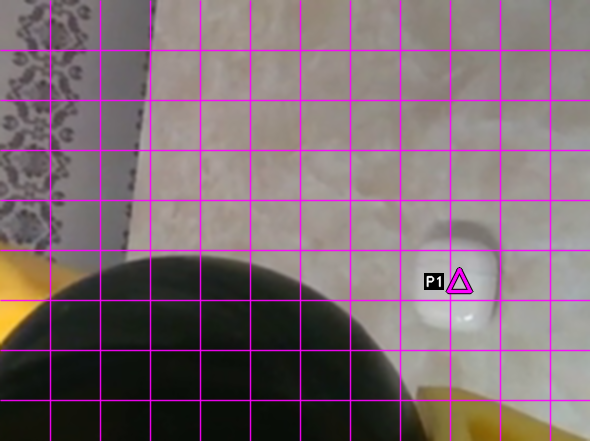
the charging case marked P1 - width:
4 centimetres
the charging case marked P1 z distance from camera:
41 centimetres
